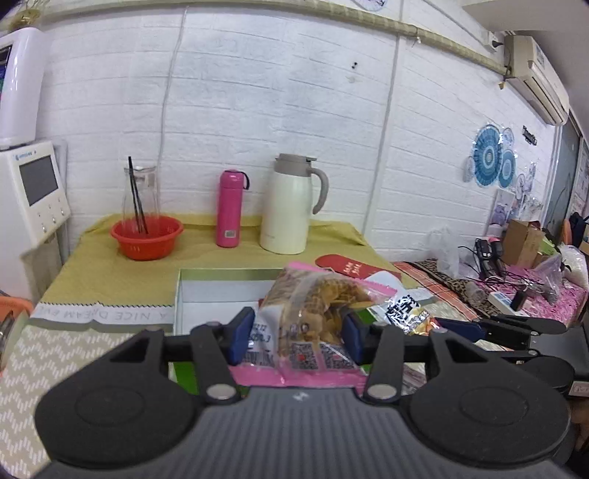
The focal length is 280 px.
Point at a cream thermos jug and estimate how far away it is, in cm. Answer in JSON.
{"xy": [289, 195], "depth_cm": 68.3}
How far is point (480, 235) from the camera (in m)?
1.265
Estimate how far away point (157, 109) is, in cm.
57.0
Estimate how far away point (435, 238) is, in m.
1.099
